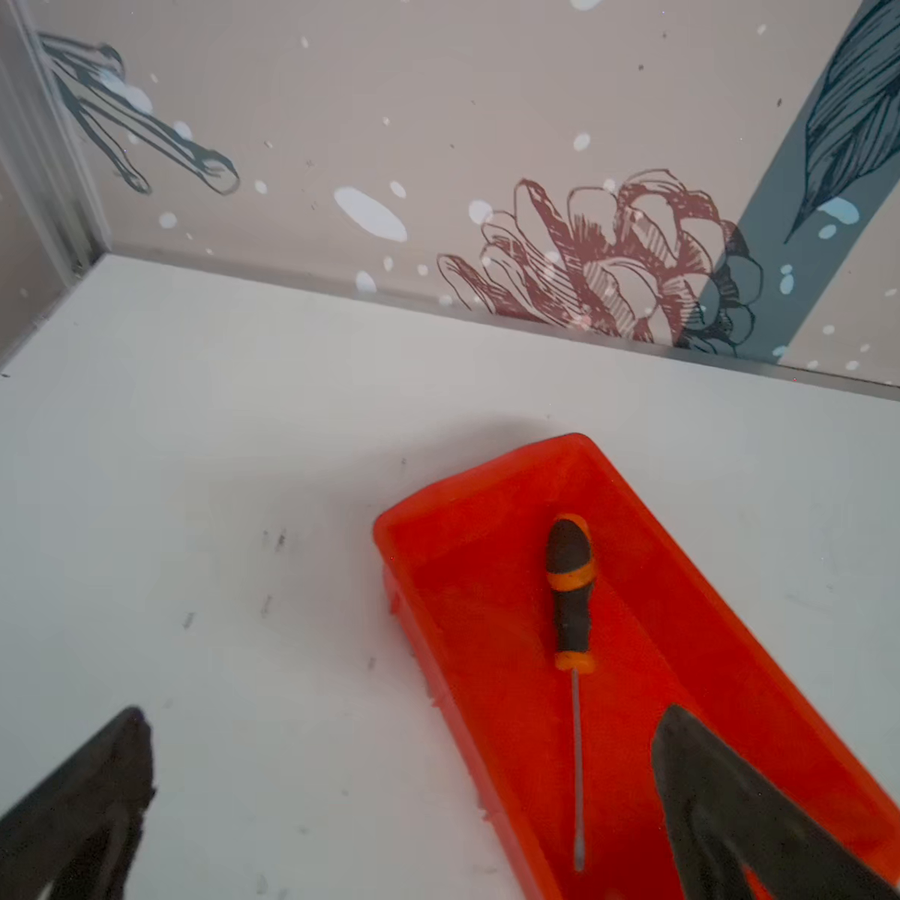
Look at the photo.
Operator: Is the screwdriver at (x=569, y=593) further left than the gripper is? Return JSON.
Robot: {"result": false}
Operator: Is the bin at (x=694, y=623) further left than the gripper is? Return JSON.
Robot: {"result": false}
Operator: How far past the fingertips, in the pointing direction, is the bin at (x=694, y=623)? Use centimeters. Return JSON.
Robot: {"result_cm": 11.7}
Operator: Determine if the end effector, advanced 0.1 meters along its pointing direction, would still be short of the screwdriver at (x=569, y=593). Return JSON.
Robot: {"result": true}
